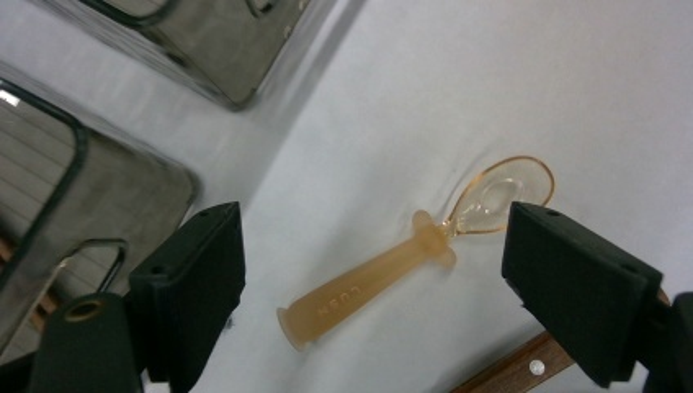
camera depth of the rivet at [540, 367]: 14 centimetres
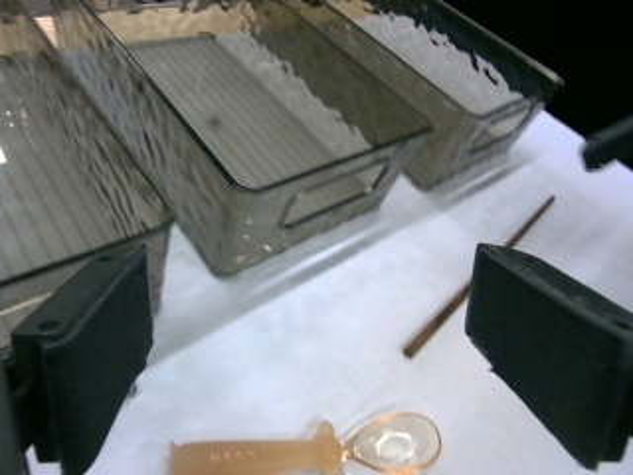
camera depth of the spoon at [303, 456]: 20 centimetres
